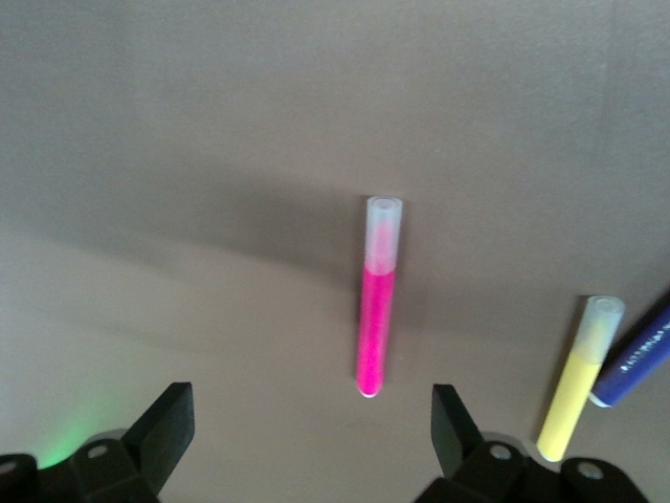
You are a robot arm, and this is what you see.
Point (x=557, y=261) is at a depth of 190 millimetres.
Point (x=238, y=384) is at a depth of 277 millimetres.
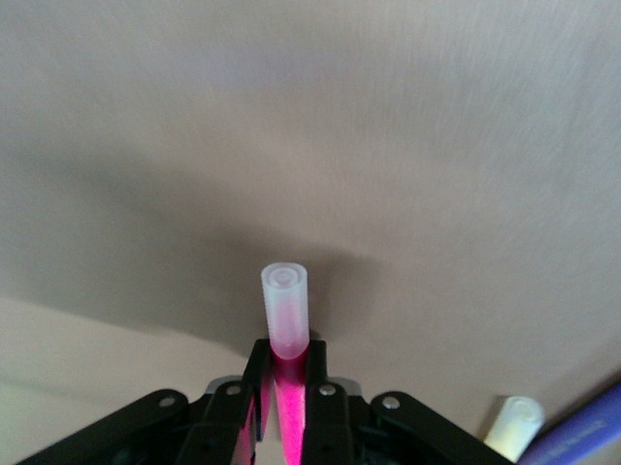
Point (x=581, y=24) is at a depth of 90 millimetres.
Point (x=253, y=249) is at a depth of 133 millimetres.
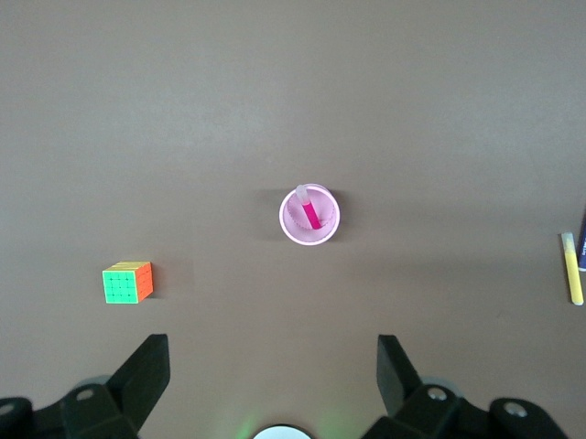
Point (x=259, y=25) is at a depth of 580 millimetres.
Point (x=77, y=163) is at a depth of 640 millimetres.
